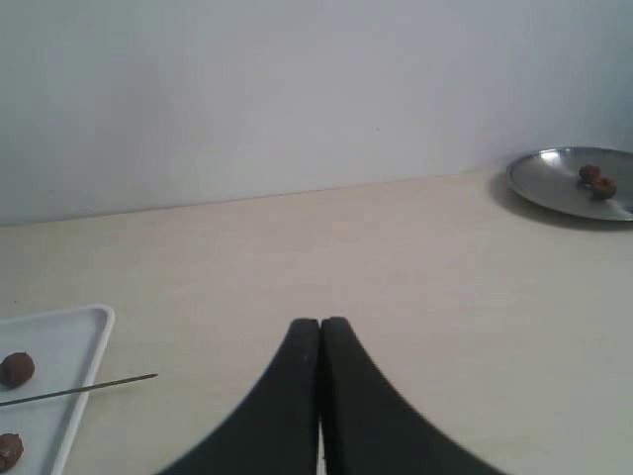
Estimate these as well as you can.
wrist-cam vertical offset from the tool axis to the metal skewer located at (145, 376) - down 19.0 centimetres
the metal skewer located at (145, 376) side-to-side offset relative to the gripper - left 13.9 centimetres
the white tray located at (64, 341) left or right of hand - left
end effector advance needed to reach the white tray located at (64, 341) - 28.7 centimetres
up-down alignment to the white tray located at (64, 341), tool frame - down 19.1 centimetres
